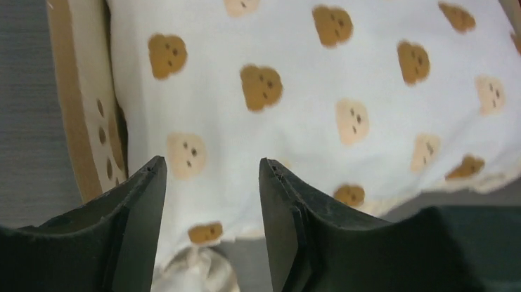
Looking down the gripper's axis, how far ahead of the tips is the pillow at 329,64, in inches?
4.8 in
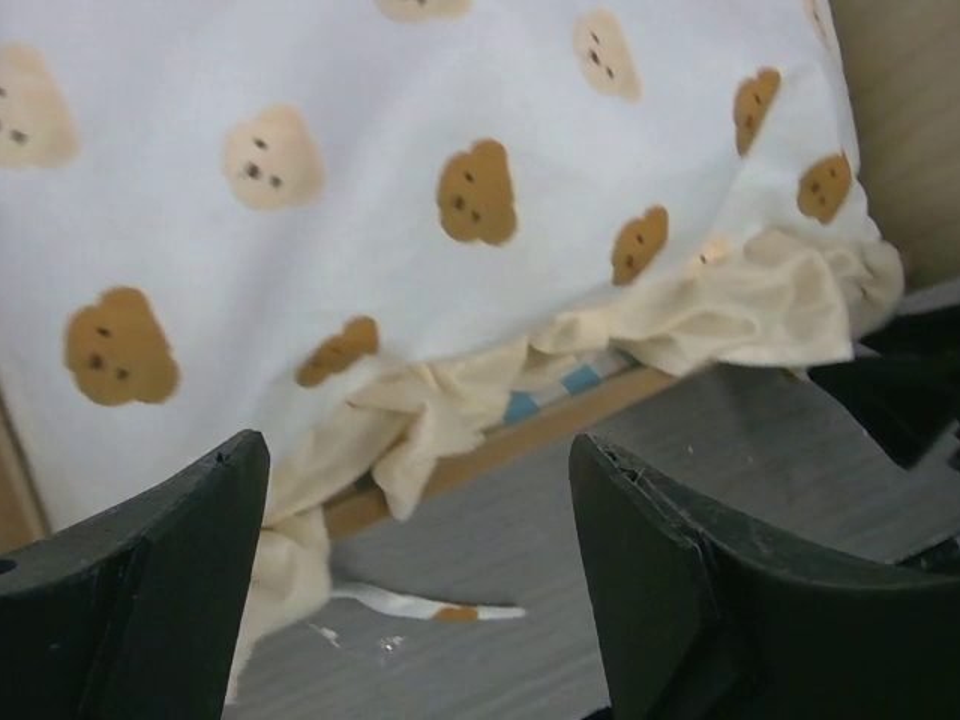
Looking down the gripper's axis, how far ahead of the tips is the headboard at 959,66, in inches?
9.9 in
